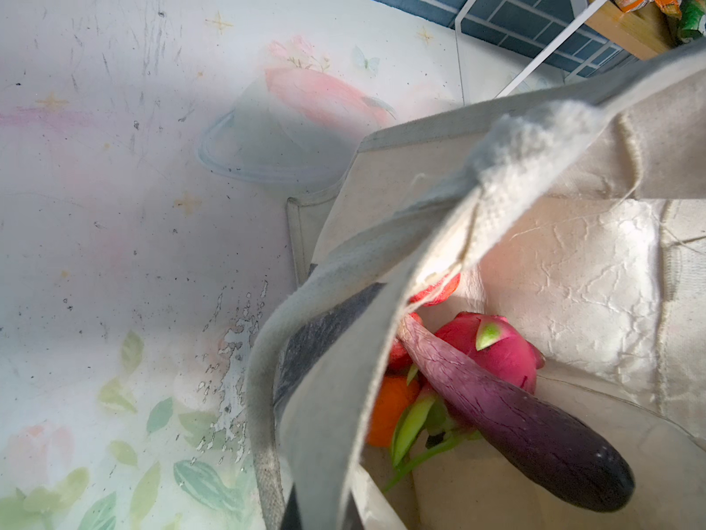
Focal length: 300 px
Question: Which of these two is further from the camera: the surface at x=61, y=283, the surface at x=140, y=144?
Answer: the surface at x=140, y=144

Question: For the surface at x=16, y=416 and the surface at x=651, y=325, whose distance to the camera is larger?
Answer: the surface at x=651, y=325

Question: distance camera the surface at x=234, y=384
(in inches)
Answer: 9.8 inches

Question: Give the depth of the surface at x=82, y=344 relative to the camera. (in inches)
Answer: 8.1 inches

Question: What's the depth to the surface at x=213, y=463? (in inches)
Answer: 8.9 inches

